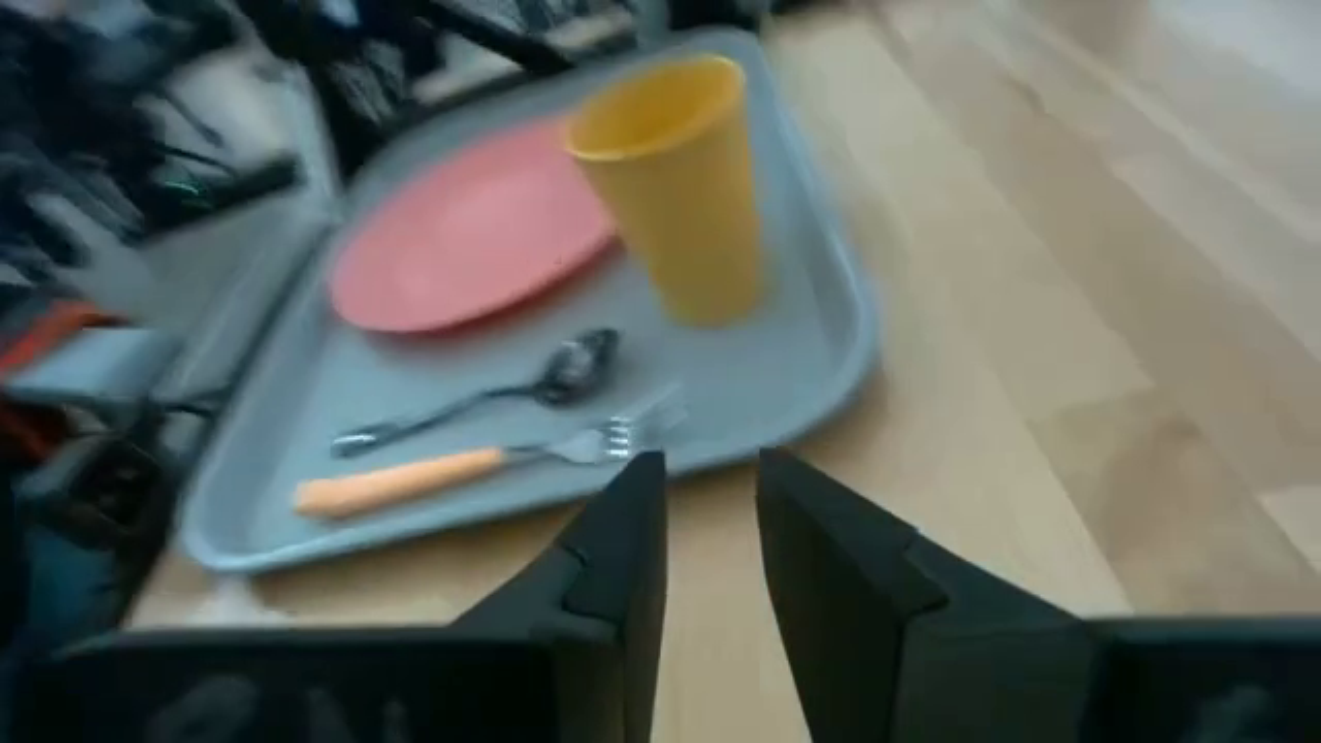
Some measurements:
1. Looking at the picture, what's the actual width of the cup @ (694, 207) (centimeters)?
about 6.6 cm
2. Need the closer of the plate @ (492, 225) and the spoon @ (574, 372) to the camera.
the spoon
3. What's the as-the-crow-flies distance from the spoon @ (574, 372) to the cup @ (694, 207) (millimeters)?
about 104 mm
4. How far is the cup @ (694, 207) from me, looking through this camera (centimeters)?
about 28.2 cm
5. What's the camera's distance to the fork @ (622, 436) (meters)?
about 0.302 m
